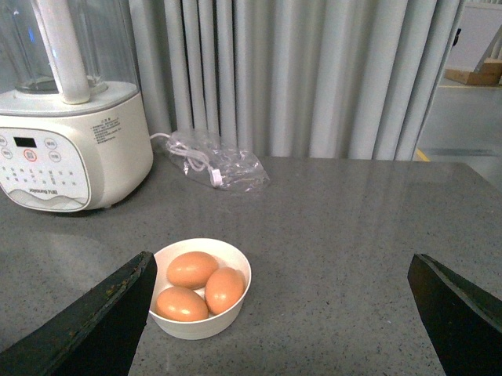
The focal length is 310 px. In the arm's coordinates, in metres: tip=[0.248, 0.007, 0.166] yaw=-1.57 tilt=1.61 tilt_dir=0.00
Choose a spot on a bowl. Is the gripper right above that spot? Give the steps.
Bowl: at (197, 327)
Where the gripper would land: below the image
Error right in the image ≈ -0.064 m
Error up in the image ≈ 0.121 m
Image right, in the arm's axes = (cos(yaw), sin(yaw)) = (cos(-1.57), sin(-1.57)) = (0.001, -1.000)
Image up, in the arm's axes = (-sin(yaw), cos(yaw)) = (1.000, 0.001)
Move = error right × image right + error up × image up = -0.064 × (0.001, -1.000) + 0.121 × (1.000, 0.001) = (0.121, 0.064) m
New position = tip + move = (0.248, 0.007) + (0.121, 0.064) = (0.369, 0.071) m
Length of the move = √(0.121² + 0.064²) = 0.137 m
Lined up (within 0.02 m)? 0.137 ≥ 0.02, so no
